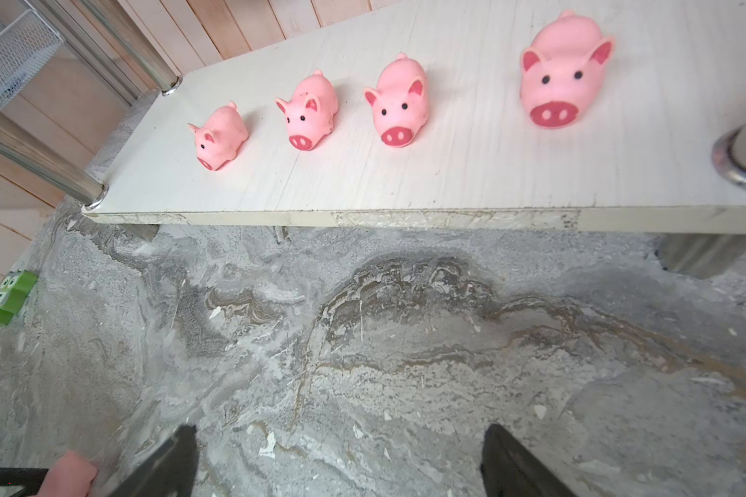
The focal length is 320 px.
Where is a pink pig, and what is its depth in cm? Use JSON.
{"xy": [564, 59], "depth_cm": 13.8}
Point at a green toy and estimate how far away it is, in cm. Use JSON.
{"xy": [17, 283], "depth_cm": 45.2}
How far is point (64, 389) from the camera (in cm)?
32.1
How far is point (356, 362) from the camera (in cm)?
20.9
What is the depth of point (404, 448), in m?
0.17
